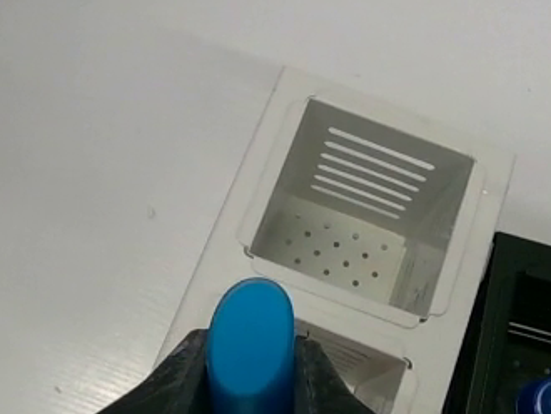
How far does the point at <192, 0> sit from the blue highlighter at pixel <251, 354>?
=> around 38.0 cm
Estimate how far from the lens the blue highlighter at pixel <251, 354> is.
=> around 11.6 cm
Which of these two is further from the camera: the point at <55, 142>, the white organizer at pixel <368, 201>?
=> the point at <55, 142>
